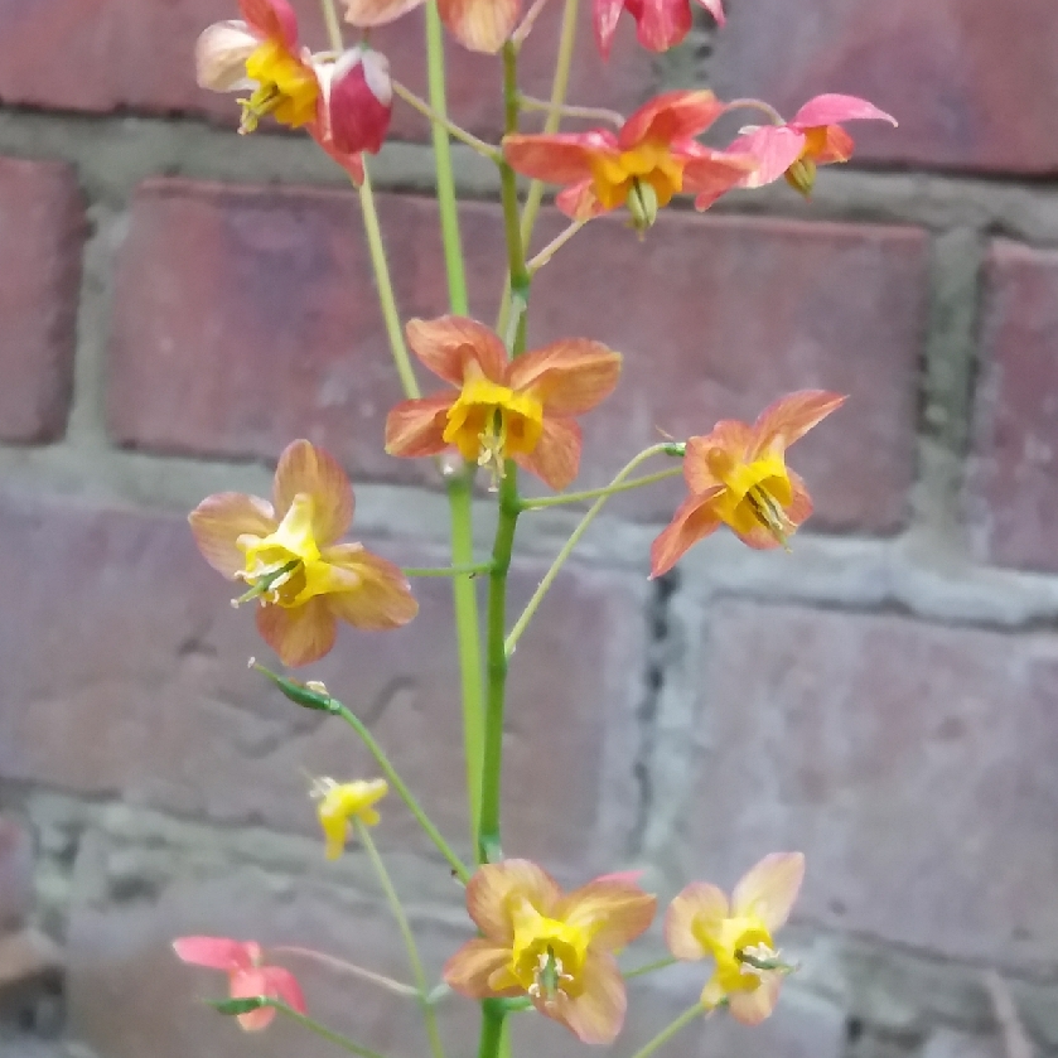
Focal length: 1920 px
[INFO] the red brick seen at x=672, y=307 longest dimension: 0.192 m
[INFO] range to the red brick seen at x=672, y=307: 0.455 m
